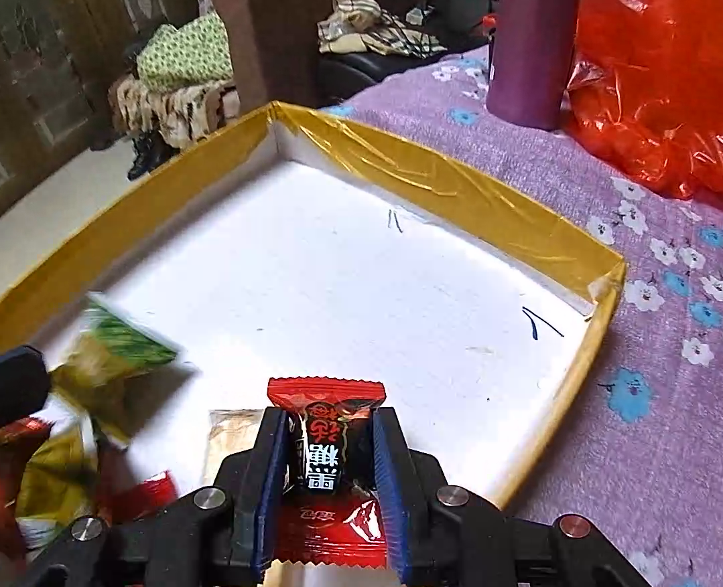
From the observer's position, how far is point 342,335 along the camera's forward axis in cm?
18.4

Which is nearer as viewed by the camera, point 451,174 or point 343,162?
point 451,174

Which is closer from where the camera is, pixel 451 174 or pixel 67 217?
pixel 451 174

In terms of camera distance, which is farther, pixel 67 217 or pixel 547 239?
pixel 67 217

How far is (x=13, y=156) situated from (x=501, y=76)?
9.809ft

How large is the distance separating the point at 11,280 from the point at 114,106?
1.188 meters

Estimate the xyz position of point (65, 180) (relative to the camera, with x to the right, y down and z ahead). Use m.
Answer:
(-1.864, -0.756, 2.066)

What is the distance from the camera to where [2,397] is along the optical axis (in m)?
0.083

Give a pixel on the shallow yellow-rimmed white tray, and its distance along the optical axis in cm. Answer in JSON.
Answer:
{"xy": [449, 181], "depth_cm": 20.2}

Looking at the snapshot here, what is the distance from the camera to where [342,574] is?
0.120 m

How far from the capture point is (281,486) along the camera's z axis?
92 mm

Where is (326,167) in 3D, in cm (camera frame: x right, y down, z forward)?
(-2.1, -8.0, 25.4)

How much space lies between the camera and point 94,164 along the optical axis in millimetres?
2109

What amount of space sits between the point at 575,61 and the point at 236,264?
33.5 cm

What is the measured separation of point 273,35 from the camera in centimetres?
105.0

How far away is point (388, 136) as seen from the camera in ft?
0.698

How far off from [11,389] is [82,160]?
290.3 centimetres

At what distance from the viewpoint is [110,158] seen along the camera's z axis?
2103mm

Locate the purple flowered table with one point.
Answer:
[685, 321]

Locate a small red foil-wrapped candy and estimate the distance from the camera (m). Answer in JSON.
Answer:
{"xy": [323, 445], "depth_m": 0.106}
